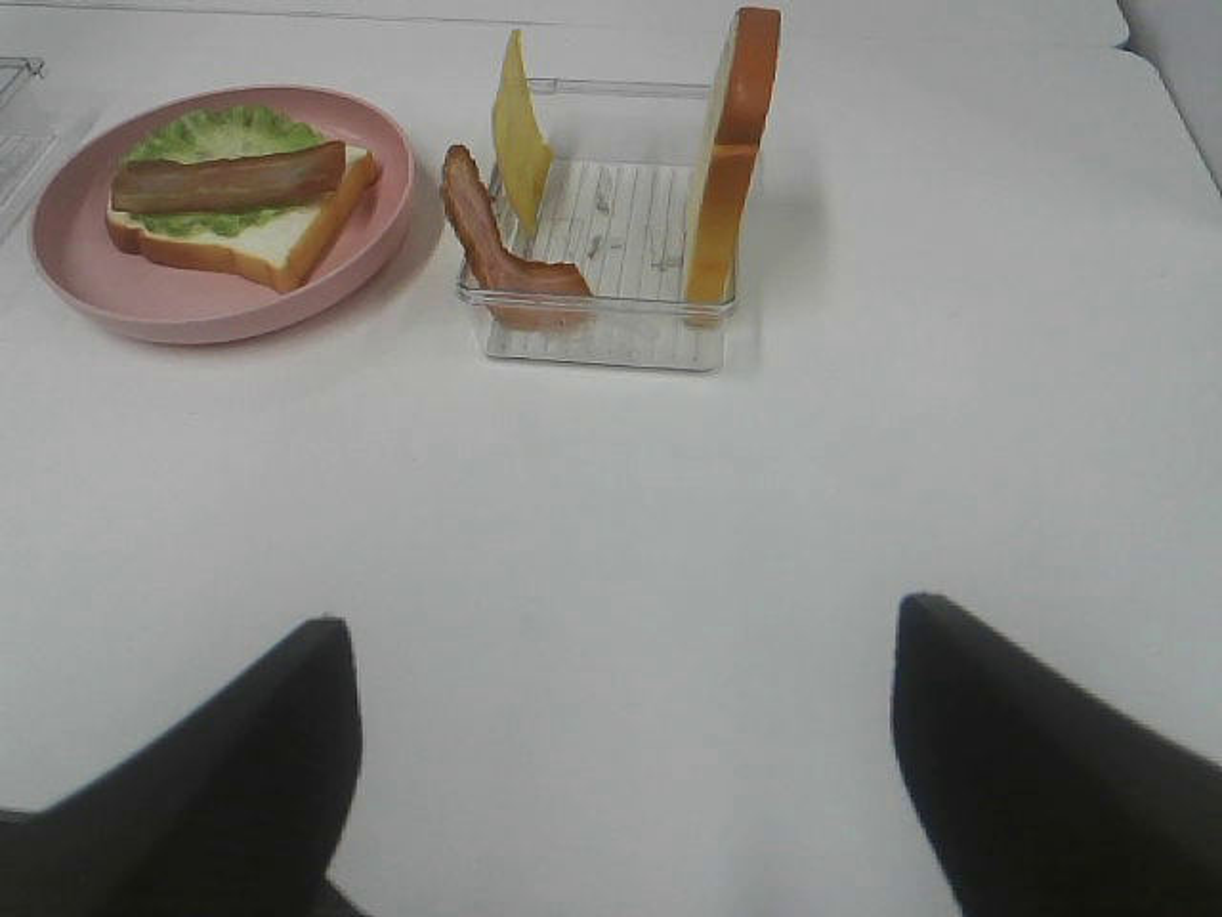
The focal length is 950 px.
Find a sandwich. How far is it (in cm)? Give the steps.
Position in the image: (239, 190)
Edges: (119, 163), (348, 217)
Size in pixels = sqrt((348 - 119)**2 + (217 - 163)**2) = 235 px
Physical size ~ 12.9 cm
Distance = focal length * physical size / size in pixels = 950 * 12.9 / 235 = 52.1 cm
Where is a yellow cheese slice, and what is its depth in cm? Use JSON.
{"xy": [524, 153], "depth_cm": 53.6}
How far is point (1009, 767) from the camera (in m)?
0.092
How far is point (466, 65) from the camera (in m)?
0.659
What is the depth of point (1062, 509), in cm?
41.9
